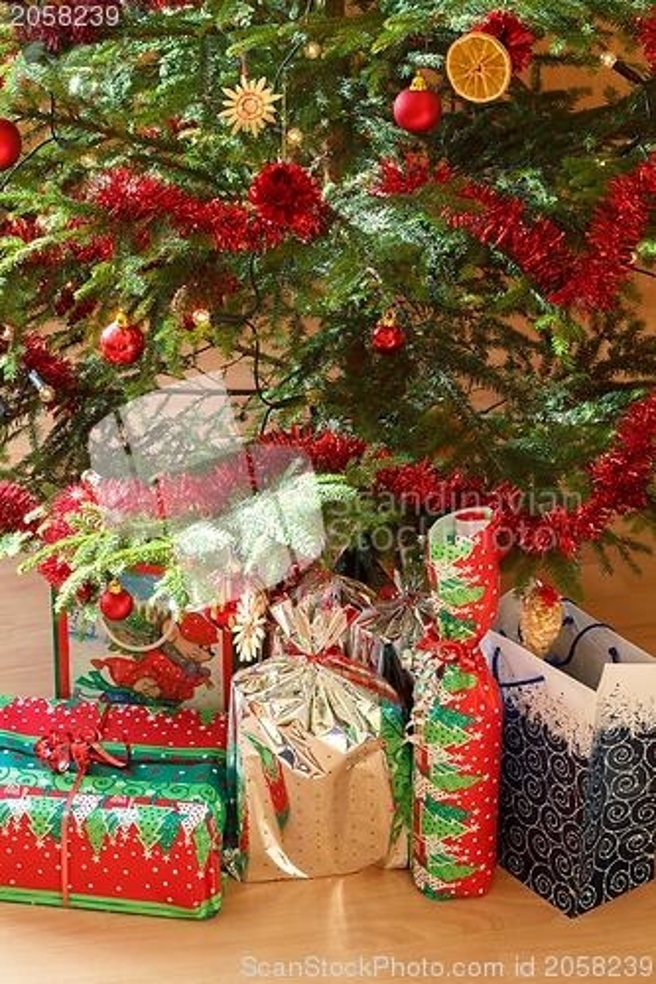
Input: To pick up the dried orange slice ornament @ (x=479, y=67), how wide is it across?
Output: About 0.07 metres
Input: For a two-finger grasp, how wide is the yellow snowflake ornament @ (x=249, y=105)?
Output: About 0.05 metres
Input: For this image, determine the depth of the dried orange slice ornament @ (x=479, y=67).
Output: About 1.98 metres
